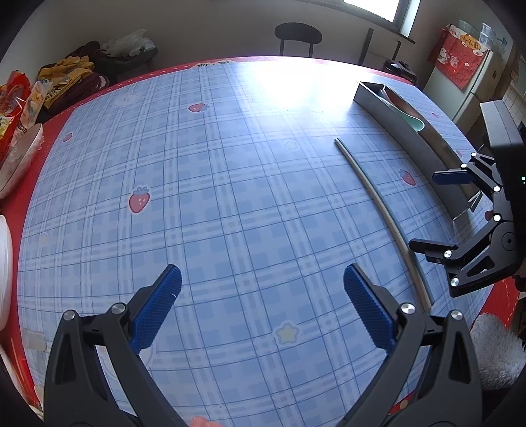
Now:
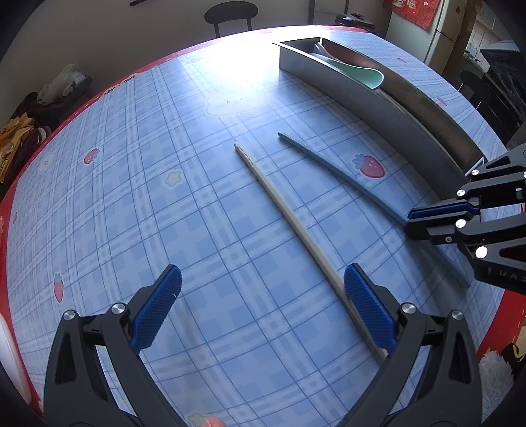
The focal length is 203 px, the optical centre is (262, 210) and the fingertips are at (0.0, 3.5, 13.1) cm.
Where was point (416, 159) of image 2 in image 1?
[433, 181]
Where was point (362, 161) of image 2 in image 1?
[403, 173]
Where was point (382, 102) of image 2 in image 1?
[420, 142]
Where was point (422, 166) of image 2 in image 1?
[437, 187]
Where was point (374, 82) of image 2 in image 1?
[417, 127]
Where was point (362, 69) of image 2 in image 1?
[410, 117]
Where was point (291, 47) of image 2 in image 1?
[367, 88]
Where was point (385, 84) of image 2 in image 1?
[423, 131]
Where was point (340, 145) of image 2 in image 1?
[390, 161]
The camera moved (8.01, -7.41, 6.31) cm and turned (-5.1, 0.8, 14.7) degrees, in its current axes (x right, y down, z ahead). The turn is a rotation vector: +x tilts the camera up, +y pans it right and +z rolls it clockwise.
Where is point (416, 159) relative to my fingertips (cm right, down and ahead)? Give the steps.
Same point in image 1: (433, 181)
Lens distortion: too large to triangulate
Depth by eye: about 14.6 cm
Right of the camera: about 14.4 cm
Down from the camera: about -4.9 cm
From the fingertips = (right, down, depth) - fingertips = (14.4, -4.9, 14.6) - (0.0, 3.5, 13.1) = (14.4, -8.4, 1.5) cm
Between the fingers? no
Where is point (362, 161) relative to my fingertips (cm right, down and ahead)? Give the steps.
Same point in image 1: (403, 173)
Lens distortion: too large to triangulate
Depth by eye: about 15.8 cm
Right of the camera: about 8.7 cm
Down from the camera: about -4.3 cm
From the fingertips = (right, down, depth) - fingertips = (8.7, -4.3, 15.8) - (0.0, 3.5, 13.1) = (8.7, -7.8, 2.7) cm
Between the fingers? no
